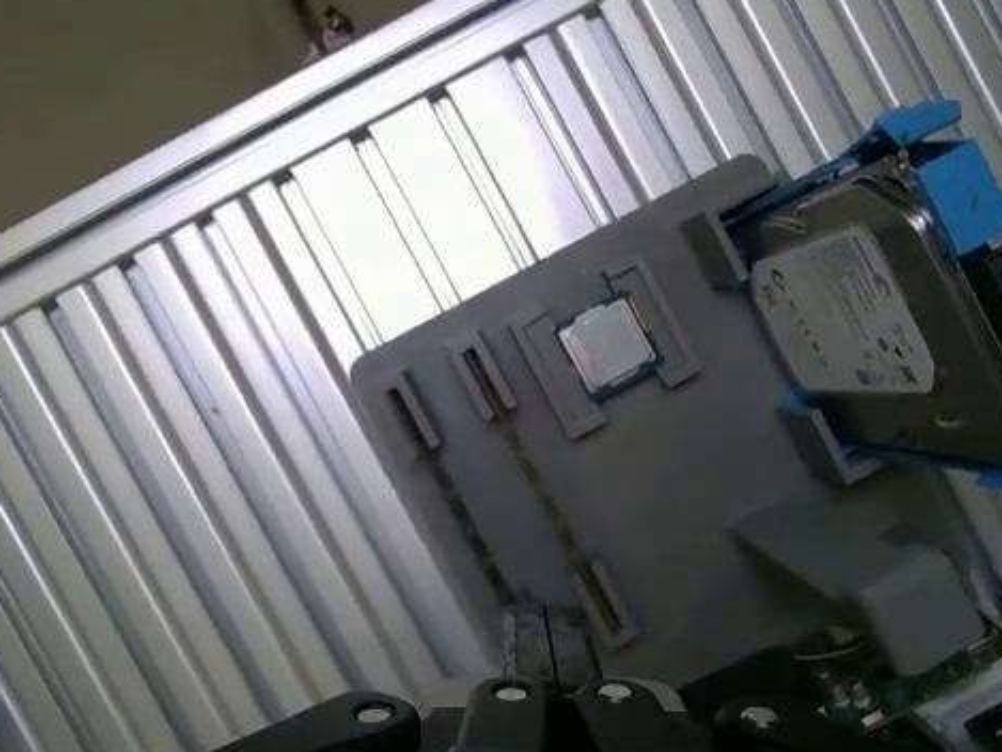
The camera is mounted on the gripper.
How wide is the small square silver processor chip @ (x=607, y=349), so I know how far to open the claw? Round it. -> Approximately 3 cm
